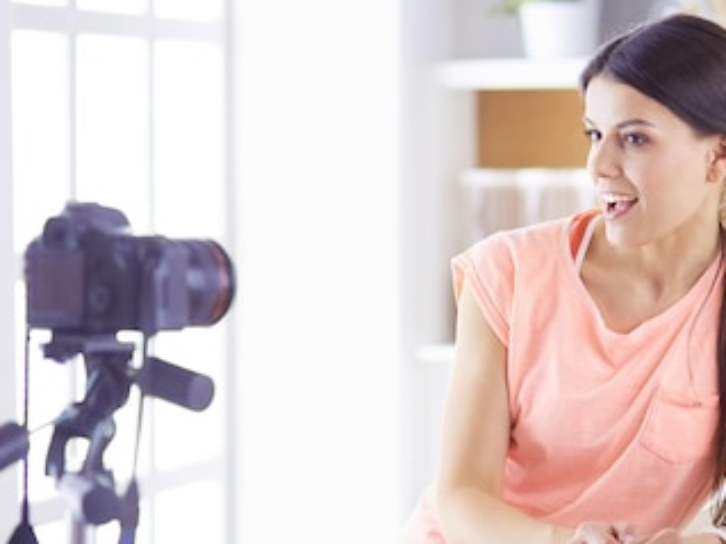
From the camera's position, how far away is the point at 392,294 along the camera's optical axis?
13.7 feet

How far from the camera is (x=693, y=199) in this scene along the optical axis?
2595mm

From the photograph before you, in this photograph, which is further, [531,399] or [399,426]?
[399,426]

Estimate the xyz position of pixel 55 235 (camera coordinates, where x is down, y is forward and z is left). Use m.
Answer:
(-0.03, 1.78, 0.25)

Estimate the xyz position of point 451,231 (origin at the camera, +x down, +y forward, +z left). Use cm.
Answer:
(-8, 443, -18)

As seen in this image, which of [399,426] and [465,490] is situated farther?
[399,426]

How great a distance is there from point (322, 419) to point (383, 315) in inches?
9.6

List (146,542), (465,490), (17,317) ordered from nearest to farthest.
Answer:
(465,490), (17,317), (146,542)

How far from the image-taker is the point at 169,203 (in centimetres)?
404

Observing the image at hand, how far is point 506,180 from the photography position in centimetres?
439

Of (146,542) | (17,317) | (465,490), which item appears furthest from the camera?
(146,542)

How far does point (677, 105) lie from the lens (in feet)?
8.46

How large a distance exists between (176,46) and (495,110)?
0.86 meters

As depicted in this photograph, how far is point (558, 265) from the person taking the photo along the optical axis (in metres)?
2.63

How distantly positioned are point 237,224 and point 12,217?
1194 millimetres

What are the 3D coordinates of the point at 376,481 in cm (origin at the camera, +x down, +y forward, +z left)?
(41, 421, -3)

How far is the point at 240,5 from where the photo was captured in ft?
13.9

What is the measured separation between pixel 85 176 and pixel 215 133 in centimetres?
56

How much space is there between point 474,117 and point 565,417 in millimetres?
2119

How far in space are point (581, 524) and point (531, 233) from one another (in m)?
0.49

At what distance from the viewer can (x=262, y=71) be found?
4.23 metres

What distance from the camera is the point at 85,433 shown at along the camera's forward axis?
1.78m

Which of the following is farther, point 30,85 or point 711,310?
point 30,85
